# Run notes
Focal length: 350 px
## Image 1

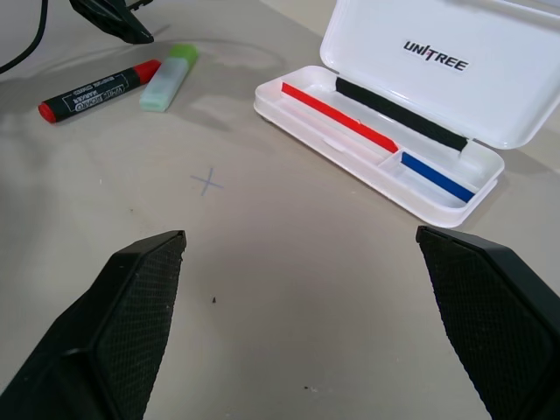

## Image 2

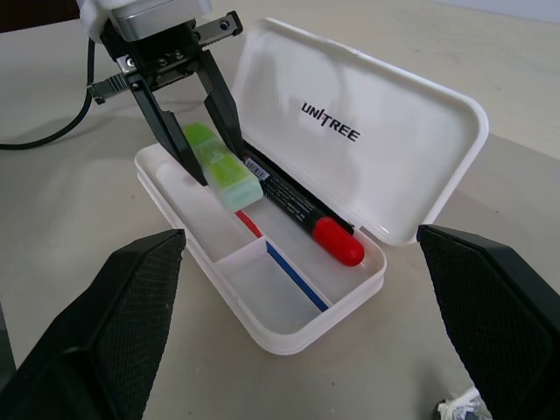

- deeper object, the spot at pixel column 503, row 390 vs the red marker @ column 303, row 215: The red marker @ column 303, row 215.
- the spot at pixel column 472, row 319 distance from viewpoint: 7.5 cm.
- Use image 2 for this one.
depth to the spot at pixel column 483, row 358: 7.1 cm.
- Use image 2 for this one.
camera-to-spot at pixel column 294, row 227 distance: 23.7 cm.
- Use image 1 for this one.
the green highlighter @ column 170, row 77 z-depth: 34.6 cm.
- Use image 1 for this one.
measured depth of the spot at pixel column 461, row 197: 24.6 cm.
